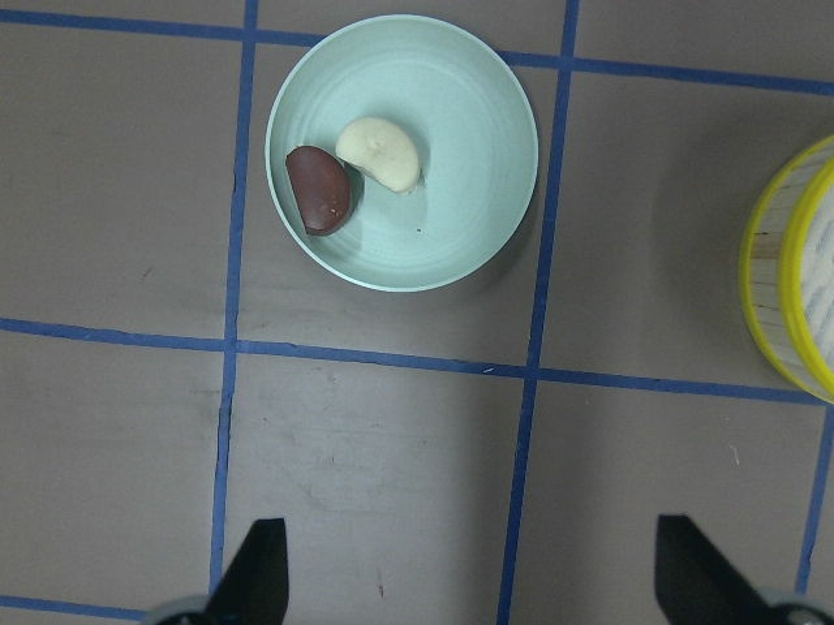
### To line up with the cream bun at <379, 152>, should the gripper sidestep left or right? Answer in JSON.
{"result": "left"}

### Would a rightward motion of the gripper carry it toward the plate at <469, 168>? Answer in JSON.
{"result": true}

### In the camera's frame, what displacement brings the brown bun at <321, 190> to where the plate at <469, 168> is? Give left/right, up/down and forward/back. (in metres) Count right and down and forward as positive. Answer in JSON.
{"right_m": 0.11, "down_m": -0.02, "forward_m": 0.04}

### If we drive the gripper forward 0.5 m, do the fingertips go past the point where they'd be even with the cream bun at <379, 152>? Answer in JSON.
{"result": true}

